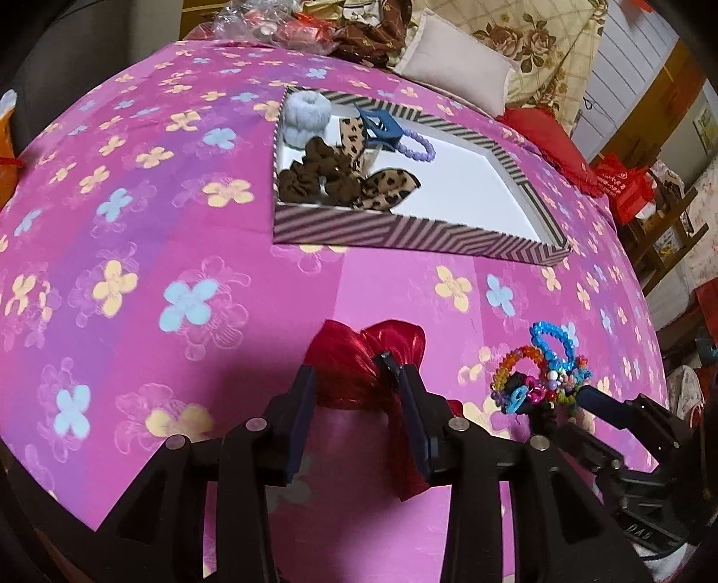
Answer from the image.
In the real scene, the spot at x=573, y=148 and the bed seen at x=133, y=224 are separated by 105.6 cm, point to point.
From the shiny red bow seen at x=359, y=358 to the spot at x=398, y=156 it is 24.6 cm.
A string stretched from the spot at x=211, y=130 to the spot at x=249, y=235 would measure 16.9 cm.
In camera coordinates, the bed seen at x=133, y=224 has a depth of 15.3 cm.
